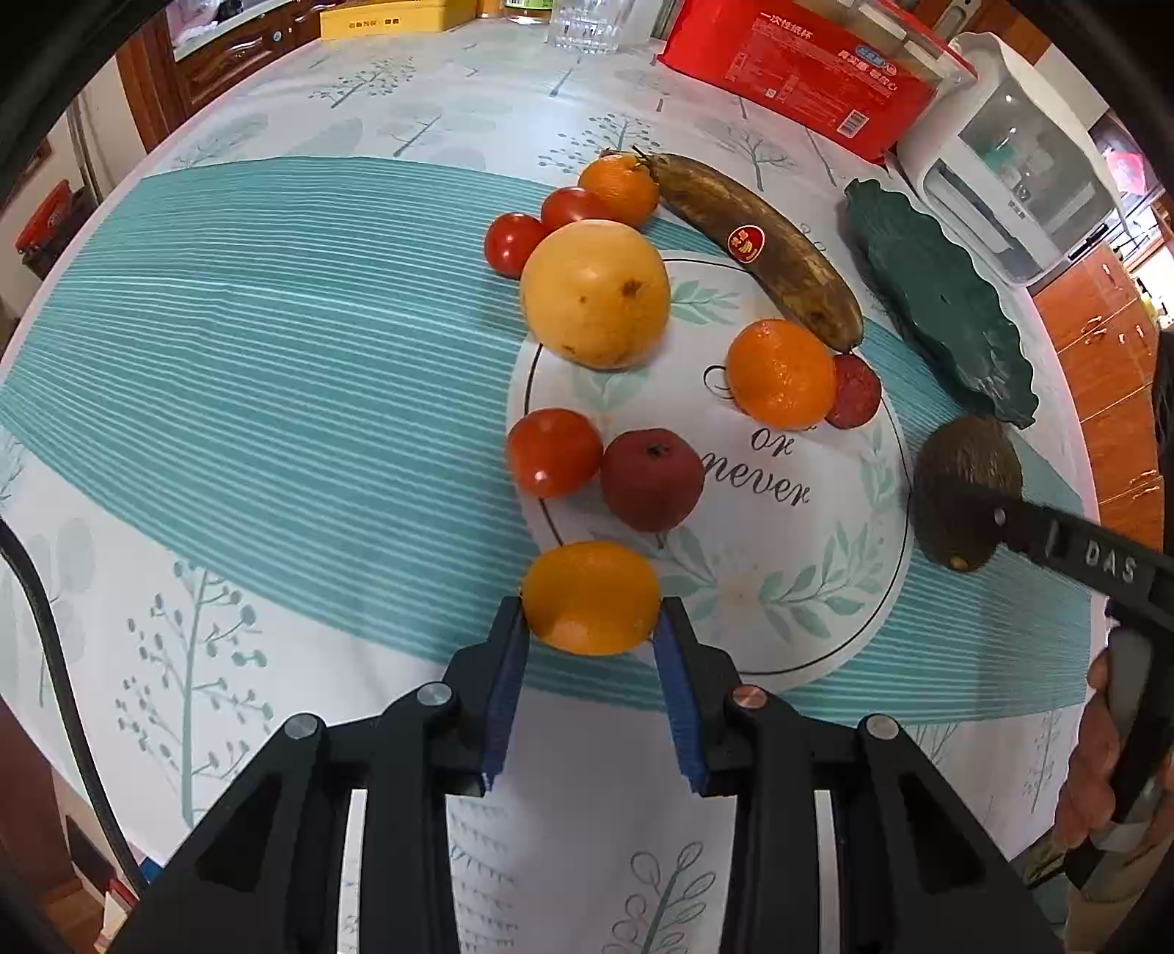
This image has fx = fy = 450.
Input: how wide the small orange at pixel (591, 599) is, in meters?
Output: about 0.036 meters
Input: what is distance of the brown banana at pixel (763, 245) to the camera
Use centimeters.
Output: about 18.4 centimeters
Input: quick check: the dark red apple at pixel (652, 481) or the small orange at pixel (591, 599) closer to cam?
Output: the small orange
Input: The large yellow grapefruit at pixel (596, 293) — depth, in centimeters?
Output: about 12.9 centimeters
